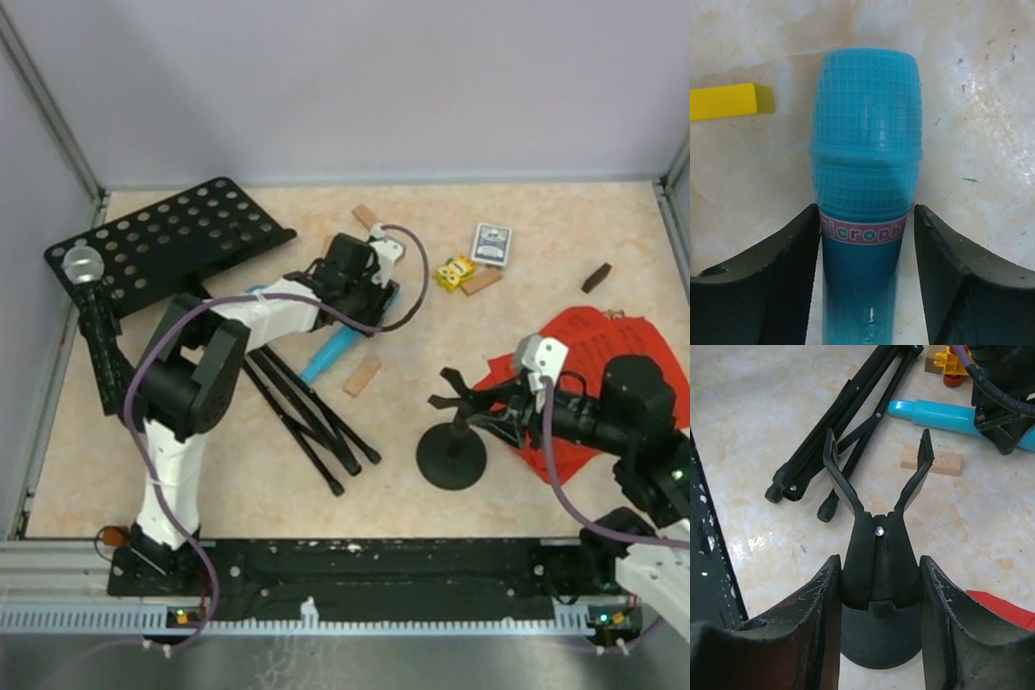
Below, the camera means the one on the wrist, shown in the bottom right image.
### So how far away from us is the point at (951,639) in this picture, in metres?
I'd estimate 0.076 metres.

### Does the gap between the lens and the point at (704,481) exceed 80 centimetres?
Nope.

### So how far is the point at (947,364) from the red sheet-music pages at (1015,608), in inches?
Roughly 13.3 inches in a straight line.

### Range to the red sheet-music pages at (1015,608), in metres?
0.325 metres, roughly.

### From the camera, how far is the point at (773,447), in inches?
Around 16.9 inches.

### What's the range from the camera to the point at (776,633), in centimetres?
About 6.6 centimetres from the camera.

